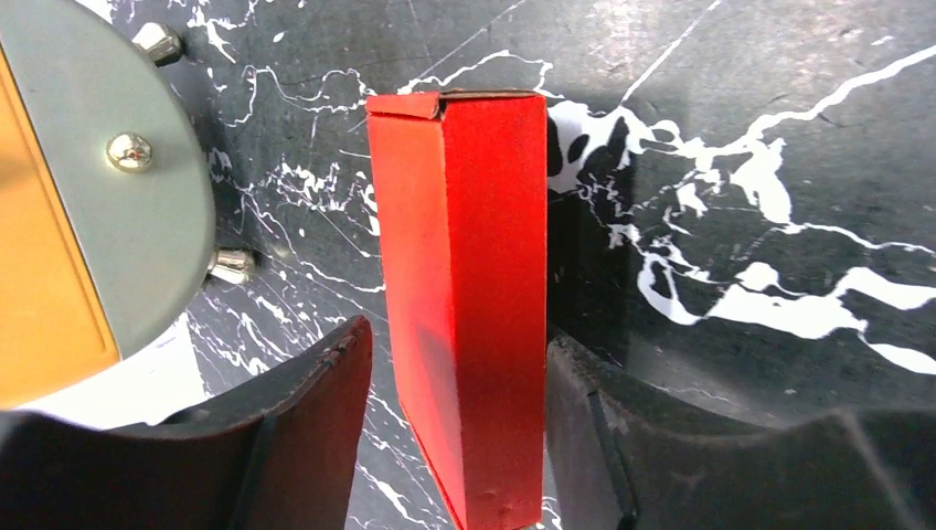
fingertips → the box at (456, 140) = 0.064 meters.
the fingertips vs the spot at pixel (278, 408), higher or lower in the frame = Higher.
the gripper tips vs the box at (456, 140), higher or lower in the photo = Lower.
